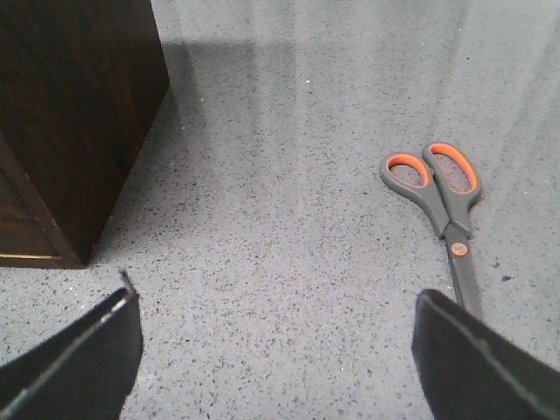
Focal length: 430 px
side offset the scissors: 131 mm to the right
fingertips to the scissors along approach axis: 214 mm
